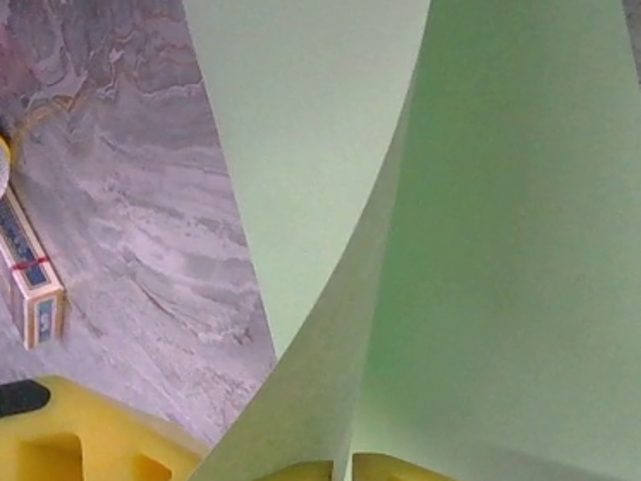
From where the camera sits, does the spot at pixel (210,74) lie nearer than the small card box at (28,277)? yes
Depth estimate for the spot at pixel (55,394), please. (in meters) 0.113 m
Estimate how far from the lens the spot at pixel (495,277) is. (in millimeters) 108 mm
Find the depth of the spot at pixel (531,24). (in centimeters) 8.9 cm
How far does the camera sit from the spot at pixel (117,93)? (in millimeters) 207 mm
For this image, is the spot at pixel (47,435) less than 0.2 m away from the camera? yes
